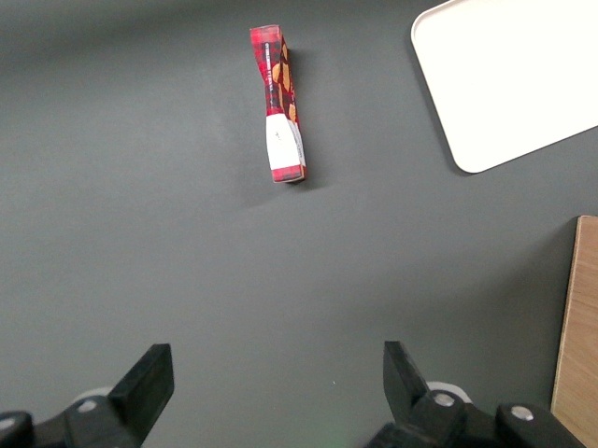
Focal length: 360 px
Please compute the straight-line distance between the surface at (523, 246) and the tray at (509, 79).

26.6 cm

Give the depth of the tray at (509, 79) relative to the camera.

56.5 cm

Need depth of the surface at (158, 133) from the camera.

59.9 cm

